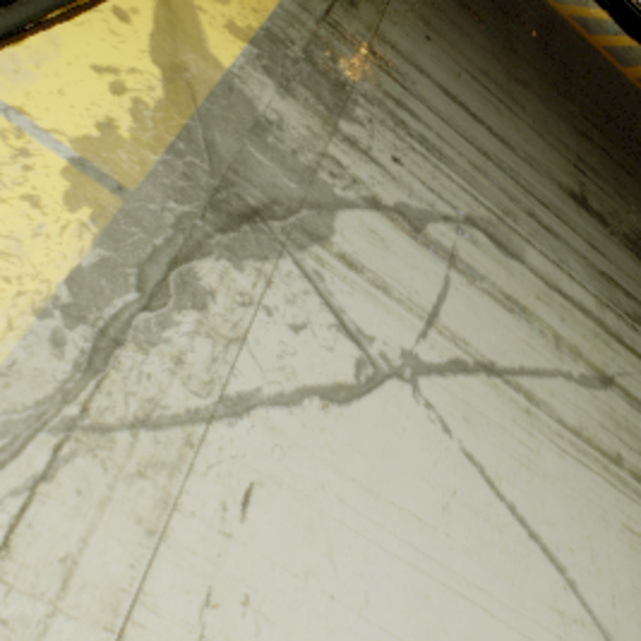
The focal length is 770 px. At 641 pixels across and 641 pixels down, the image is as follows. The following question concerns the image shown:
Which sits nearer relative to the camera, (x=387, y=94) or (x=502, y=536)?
(x=502, y=536)

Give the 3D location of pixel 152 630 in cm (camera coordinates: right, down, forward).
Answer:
(-31, 58, 174)

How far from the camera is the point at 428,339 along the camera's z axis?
276 centimetres

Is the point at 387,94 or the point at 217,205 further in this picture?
the point at 387,94

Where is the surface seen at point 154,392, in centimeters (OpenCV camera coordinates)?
(-38, 15, 199)

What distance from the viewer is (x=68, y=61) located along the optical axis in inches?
92.5

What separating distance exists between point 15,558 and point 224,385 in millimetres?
632

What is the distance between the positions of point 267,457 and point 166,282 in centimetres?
53

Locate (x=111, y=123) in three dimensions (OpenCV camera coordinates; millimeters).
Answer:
(-619, -604, 2335)

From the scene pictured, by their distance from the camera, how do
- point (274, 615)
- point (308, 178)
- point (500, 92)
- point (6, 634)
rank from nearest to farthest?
1. point (6, 634)
2. point (274, 615)
3. point (308, 178)
4. point (500, 92)

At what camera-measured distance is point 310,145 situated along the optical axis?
115 inches

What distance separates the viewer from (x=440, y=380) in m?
2.68

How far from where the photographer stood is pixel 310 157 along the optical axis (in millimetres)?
2877

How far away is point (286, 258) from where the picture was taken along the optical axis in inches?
99.0

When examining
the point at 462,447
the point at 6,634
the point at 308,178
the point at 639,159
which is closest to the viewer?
the point at 6,634

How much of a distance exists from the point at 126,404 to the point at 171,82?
1192 millimetres

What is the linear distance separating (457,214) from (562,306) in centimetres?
67

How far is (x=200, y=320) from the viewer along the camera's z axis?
2.18 metres

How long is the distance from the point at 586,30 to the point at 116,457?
6557mm

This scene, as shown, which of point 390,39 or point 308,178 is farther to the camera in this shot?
point 390,39

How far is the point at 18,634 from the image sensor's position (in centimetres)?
160

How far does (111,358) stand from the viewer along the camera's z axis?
77.4 inches

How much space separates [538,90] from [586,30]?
2480mm
